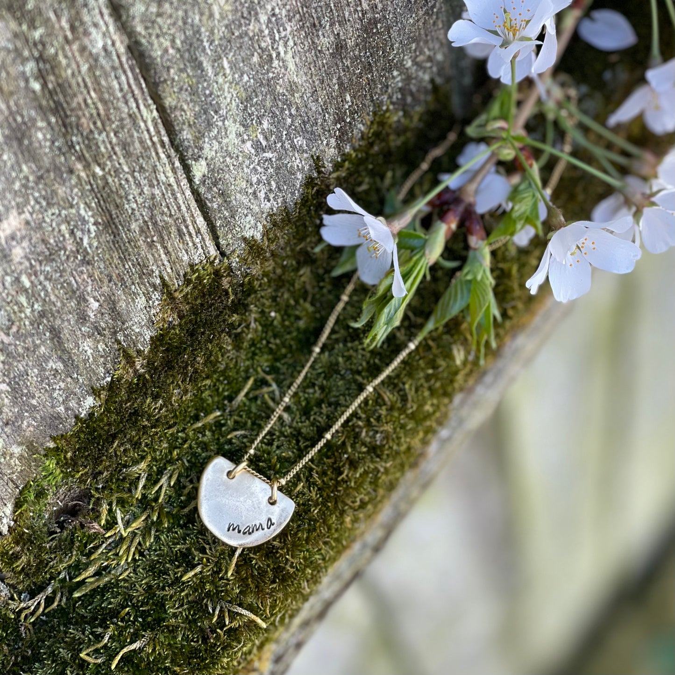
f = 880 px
Planning a pinch grasp: is the silver pendant narrower than the 3 centimeters finger gap? (Y/N) Y
Distance, the cherry blossom flower at 582,256 to the green leaf at 391,303? Tell me briefly. 3.8 centimeters
What would you say the width of the green leaf at 391,303 is? Tell me briefly. Best guess: 0.7 centimeters.
